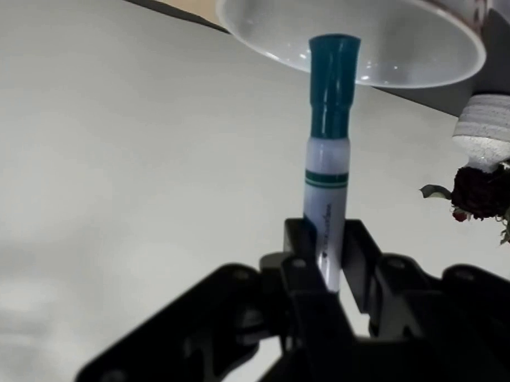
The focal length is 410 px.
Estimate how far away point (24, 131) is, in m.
0.53
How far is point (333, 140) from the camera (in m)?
0.15
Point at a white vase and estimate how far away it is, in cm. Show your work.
Location: (495, 122)
Endpoints: (489, 172), (496, 94)
Apparent size = sqrt((496 - 489)**2 + (172 - 94)**2) = 78 px
Physical size ~ 8.4 cm
Distance from the camera = focal length * physical size / apparent size = 410 * 8.4 / 78 = 44.2 cm
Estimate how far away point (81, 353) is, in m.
0.63
